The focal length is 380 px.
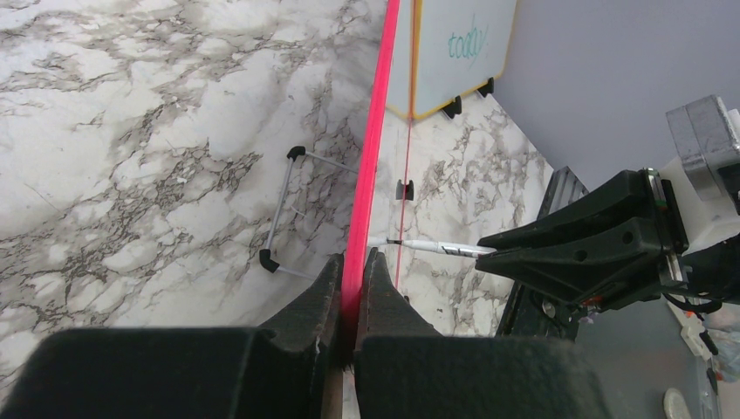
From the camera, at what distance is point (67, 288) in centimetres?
27.6

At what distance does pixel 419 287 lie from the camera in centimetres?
47.3

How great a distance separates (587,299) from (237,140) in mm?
363

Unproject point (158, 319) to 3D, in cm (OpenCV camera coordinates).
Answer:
(-17.3, 8.5, 30.1)

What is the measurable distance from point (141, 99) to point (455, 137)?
473mm

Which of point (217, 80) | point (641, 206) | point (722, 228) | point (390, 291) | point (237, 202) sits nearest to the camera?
point (390, 291)

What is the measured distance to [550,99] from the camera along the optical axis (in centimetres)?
79.2

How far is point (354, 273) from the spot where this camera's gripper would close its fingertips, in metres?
0.036

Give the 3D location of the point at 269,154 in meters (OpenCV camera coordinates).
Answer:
(-0.118, -0.066, 0.423)

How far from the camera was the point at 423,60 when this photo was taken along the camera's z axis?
53.6 centimetres

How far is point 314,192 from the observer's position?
0.438 m

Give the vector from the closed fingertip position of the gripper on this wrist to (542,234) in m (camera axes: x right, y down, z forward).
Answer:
(0.134, -0.003, 0.133)

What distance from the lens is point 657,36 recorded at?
2.120 ft

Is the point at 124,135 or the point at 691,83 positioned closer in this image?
the point at 124,135

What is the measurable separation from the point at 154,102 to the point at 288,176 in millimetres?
149

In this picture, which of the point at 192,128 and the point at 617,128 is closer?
the point at 192,128

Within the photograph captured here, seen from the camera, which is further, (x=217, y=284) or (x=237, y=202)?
(x=237, y=202)

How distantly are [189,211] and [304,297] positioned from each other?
0.960 feet

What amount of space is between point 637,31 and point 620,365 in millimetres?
586

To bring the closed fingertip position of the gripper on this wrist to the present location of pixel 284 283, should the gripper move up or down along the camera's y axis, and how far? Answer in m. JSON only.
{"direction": "down", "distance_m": 0.050}

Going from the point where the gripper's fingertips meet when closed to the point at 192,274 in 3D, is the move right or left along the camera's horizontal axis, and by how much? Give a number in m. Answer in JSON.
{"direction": "left", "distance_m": 0.152}

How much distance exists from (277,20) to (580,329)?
2.211 feet

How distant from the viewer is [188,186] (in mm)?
358

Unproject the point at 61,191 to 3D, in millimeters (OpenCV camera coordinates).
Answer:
(-249, -18, 297)

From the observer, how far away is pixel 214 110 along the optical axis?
405 millimetres

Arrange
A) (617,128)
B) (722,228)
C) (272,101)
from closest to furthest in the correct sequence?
(722,228)
(272,101)
(617,128)

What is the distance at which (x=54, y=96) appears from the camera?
32.2 cm
